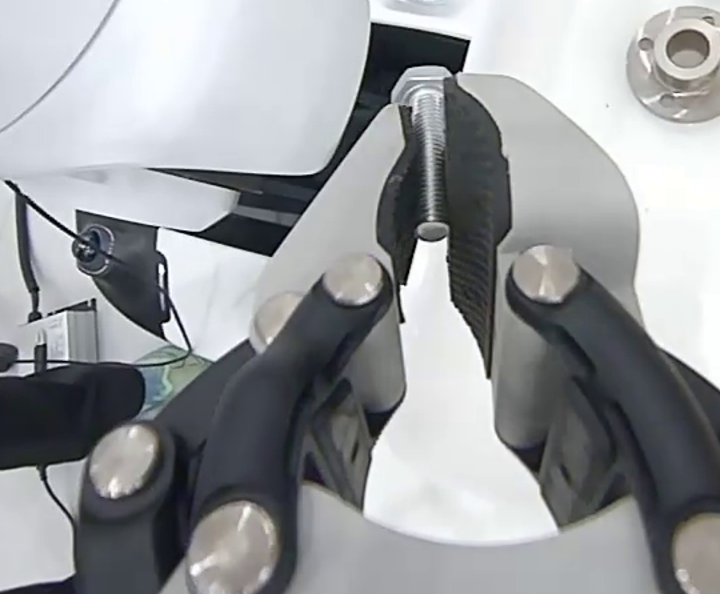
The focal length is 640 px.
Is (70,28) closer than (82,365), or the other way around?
(70,28)

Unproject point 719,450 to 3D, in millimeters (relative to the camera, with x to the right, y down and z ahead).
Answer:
(38, 17, 69)

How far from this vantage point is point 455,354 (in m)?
0.316

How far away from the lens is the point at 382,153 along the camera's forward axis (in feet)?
0.366

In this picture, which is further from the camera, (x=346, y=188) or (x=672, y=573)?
(x=346, y=188)

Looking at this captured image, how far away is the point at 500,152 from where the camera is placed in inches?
4.03

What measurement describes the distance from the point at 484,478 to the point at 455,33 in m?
0.558

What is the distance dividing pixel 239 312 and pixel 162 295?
13.2cm

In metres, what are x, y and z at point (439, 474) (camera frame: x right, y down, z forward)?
(0.035, 0.079, 0.321)

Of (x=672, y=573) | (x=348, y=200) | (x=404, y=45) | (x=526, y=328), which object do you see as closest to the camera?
(x=672, y=573)

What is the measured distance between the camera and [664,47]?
0.247 m

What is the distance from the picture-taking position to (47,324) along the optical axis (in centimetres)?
142.8

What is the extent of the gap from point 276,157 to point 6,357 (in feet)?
4.013

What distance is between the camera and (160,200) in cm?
38.2

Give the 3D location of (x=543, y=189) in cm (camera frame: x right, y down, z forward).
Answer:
(2.7, -1.6, 9.7)

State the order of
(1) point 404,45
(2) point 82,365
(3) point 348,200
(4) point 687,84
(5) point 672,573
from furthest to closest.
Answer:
(2) point 82,365 > (1) point 404,45 > (4) point 687,84 > (3) point 348,200 > (5) point 672,573

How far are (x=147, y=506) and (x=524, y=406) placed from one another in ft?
0.154

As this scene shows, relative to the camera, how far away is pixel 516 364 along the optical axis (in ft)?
0.294

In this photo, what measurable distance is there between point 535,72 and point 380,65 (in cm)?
55.4

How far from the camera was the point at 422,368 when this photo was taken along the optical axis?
323 millimetres

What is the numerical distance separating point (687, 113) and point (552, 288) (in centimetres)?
22.8

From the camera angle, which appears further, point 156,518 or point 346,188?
point 346,188

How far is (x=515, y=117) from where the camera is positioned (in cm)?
10.6
